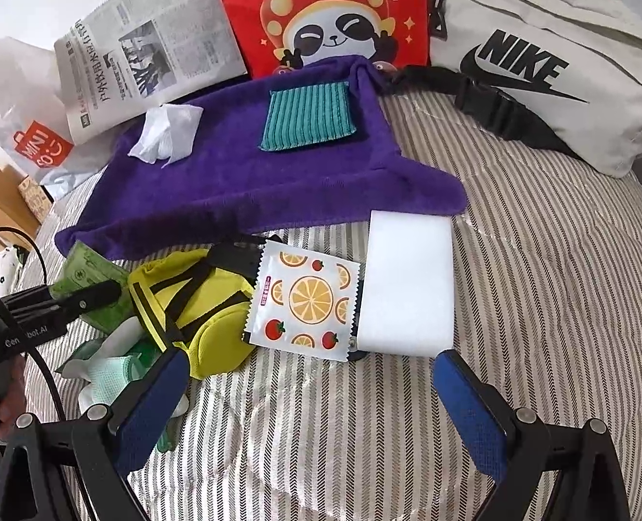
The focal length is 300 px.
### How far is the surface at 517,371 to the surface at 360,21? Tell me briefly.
About 0.361 m apart.

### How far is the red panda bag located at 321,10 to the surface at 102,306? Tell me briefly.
About 0.355 m apart.

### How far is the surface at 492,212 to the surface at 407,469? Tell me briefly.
About 0.188 m apart.

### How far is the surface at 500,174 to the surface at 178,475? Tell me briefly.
About 0.344 m apart.

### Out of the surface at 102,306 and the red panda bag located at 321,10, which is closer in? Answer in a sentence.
That's the surface at 102,306.

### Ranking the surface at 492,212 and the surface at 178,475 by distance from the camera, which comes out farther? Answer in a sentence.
It's the surface at 492,212.

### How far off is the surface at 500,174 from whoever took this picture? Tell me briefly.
Roughly 0.218 m.

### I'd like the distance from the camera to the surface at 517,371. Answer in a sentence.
It's 0.142 m away.

